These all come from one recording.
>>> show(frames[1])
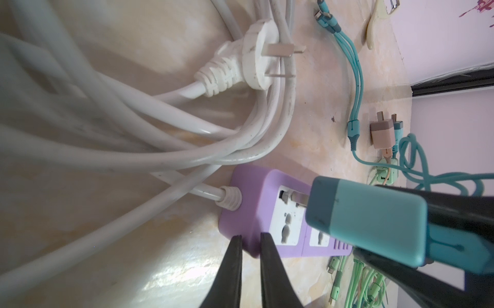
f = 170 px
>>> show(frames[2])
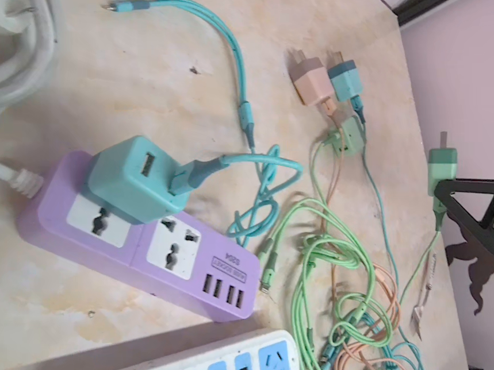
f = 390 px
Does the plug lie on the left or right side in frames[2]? left
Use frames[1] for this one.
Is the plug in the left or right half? right
